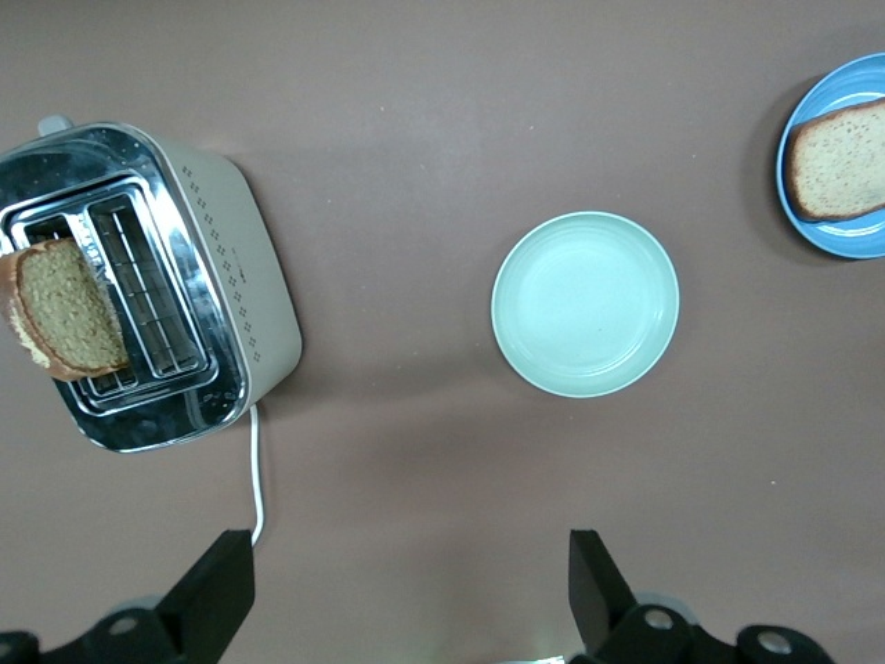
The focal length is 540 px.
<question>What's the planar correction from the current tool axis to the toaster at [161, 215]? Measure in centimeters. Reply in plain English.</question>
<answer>The in-plane displacement from the gripper axis to the toaster at [161, 215] amounts to 20.4 centimeters left and 13.3 centimeters up.</answer>
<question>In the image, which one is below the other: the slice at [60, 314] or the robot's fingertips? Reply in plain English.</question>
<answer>In the image, the robot's fingertips are below the slice at [60, 314].</answer>
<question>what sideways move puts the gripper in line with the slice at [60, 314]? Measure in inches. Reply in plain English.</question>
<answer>Relative to the jaws, the side-to-side position of the slice at [60, 314] is 10.8 inches left.</answer>
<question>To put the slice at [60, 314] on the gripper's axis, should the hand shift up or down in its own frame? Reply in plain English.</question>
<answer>In the gripper's own frame, pointing straight at the slice at [60, 314] requires the gripper to move up.</answer>
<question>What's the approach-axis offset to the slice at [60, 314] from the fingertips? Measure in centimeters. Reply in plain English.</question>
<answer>Moving straight along its axis, the tool tip reaches the level of the slice at [60, 314] after 23.1 centimeters.</answer>
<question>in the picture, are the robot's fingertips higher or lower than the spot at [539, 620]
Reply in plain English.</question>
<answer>In the picture, the robot's fingertips appear higher than the spot at [539, 620].</answer>
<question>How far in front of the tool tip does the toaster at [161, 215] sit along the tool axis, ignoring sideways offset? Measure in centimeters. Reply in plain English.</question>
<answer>Along the gripper's pointing direction, the toaster at [161, 215] lies ahead of the fingertips by 24.5 centimeters.</answer>
